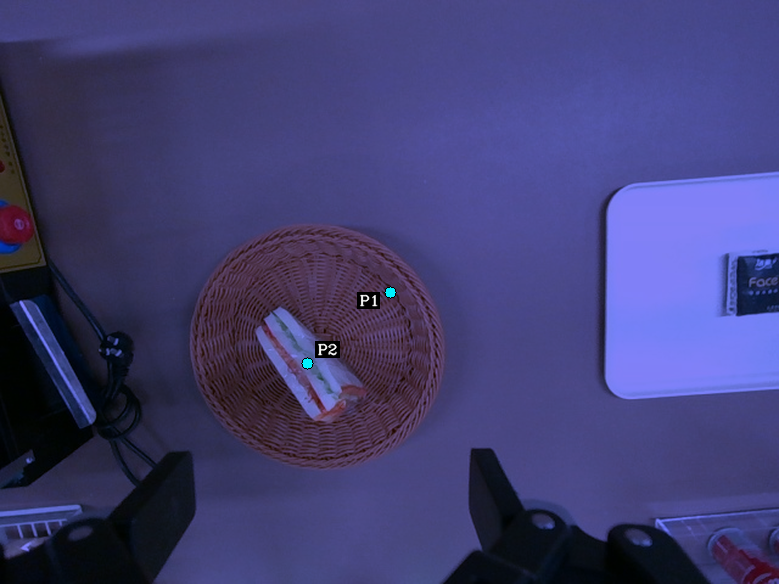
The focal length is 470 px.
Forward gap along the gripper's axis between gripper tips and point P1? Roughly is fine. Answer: Still 41 centimetres.
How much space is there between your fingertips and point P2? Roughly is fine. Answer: 35 centimetres away.
